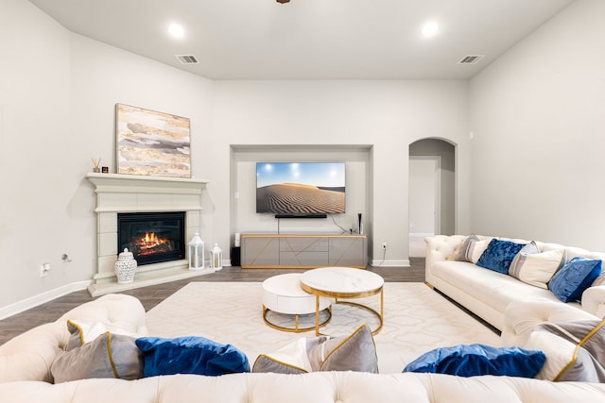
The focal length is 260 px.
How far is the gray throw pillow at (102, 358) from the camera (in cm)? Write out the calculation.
Edges: (50, 369), (143, 364)
Real size ~ 26.1 cm
Size in the image = sqrt((143 - 50)**2 + (369 - 364)**2) = 93 px
Depth = focal length * real size / size in the image = 260 * 26.1 / 93 = 73.0 cm
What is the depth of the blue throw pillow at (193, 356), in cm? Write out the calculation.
Edges: (142, 358), (247, 356)
Real size ~ 30.2 cm
Size in the image = sqrt((247 - 142)**2 + (358 - 356)**2) = 105 px
Depth = focal length * real size / size in the image = 260 * 30.2 / 105 = 74.8 cm
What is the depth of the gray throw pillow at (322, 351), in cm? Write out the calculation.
Edges: (254, 360), (377, 359)
Real size ~ 38.6 cm
Size in the image = sqrt((377 - 254)**2 + (360 - 359)**2) = 123 px
Depth = focal length * real size / size in the image = 260 * 38.6 / 123 = 81.6 cm
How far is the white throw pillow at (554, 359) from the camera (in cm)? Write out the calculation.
Edges: (526, 342), (572, 361)
Real size ~ 13.8 cm
Size in the image = sqrt((572 - 526)**2 + (361 - 342)**2) = 50 px
Depth = focal length * real size / size in the image = 260 * 13.8 / 50 = 71.8 cm
